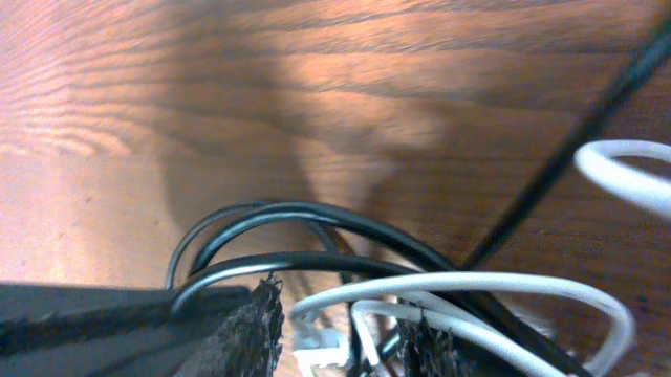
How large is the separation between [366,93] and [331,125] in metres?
0.018

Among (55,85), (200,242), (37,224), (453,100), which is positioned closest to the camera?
(453,100)

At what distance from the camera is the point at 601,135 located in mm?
84

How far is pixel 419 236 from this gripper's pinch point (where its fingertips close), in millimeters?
39

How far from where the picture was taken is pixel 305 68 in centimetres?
13.6

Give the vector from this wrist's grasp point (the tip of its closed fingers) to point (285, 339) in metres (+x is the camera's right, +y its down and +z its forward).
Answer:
(-0.021, 0.034, 0.058)

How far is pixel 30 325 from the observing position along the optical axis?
8.8 centimetres

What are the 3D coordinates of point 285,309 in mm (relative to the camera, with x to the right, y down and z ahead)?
(-21, 55, 152)

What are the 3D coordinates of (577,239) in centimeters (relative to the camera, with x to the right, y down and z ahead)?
(6.4, 1.4, 8.8)

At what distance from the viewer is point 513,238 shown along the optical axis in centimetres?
9.7

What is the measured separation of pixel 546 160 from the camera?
0.298 feet

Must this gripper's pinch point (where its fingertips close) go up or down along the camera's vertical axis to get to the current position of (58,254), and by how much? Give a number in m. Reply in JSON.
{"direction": "down", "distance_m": 0.030}

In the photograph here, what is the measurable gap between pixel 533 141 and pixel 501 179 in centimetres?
1.3

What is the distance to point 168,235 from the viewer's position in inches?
8.06

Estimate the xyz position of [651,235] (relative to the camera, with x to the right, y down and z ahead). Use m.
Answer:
(0.076, 0.011, 0.080)

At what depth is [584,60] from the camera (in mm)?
85

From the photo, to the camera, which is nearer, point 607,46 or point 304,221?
point 607,46

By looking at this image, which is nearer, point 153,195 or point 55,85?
point 153,195

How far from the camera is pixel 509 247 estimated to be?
0.321 ft

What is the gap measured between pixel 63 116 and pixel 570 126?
0.359 metres

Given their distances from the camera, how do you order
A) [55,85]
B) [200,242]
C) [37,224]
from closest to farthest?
[200,242]
[55,85]
[37,224]

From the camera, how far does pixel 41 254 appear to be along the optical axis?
0.350 m

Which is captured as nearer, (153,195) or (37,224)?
(153,195)

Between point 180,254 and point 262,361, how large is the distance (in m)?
0.132

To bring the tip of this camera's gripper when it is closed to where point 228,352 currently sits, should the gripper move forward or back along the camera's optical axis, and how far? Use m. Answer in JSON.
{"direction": "back", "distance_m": 0.031}

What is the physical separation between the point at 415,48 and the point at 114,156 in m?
0.223

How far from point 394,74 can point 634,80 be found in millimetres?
62
